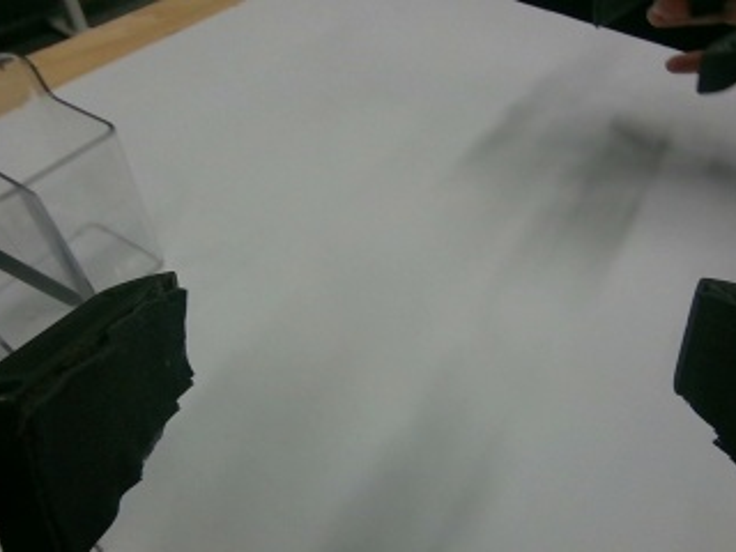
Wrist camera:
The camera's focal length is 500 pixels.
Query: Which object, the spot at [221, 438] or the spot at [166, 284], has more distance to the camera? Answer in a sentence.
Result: From the camera's viewpoint, the farther of the spot at [221, 438] and the spot at [166, 284] is the spot at [221, 438].
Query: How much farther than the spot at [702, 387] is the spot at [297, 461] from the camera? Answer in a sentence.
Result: Seen from the camera, the spot at [297, 461] lies further off than the spot at [702, 387] by about 134 mm.
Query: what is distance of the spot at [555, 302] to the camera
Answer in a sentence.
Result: The spot at [555, 302] lies at roughly 279 mm from the camera.
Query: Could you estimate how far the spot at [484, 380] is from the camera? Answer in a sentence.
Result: From the viewpoint of this photo, the spot at [484, 380] is 244 mm away.
